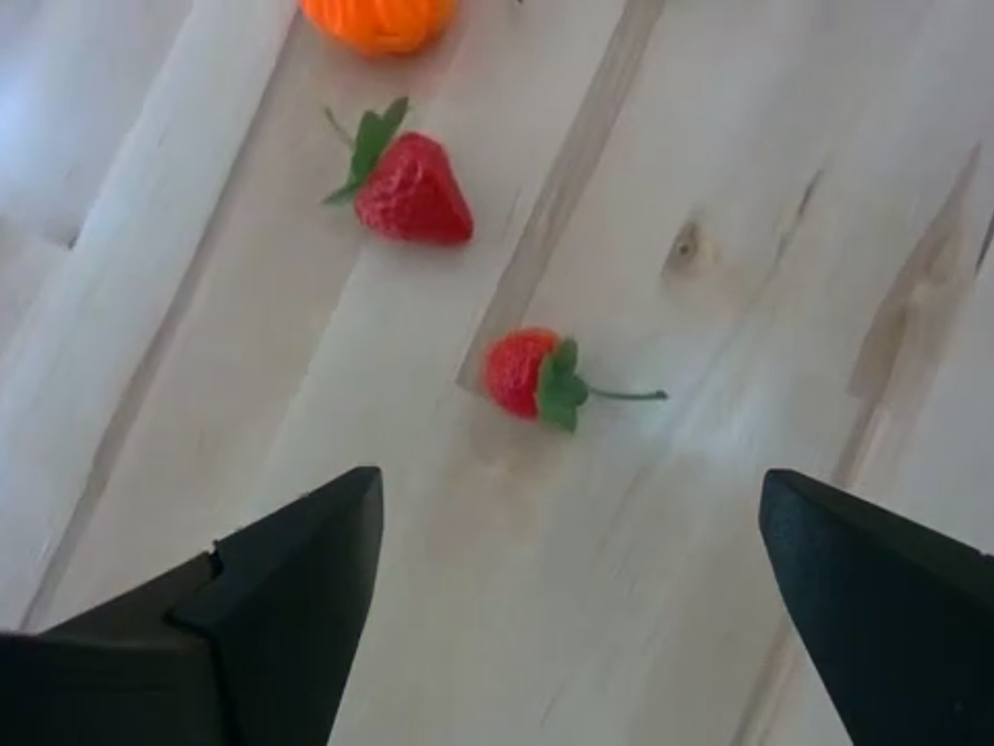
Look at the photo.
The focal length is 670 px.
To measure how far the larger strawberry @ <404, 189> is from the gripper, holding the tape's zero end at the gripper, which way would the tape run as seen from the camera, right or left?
left
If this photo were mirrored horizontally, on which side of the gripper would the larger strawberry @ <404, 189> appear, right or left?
right
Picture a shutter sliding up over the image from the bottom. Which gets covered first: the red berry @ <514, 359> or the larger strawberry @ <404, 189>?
the red berry
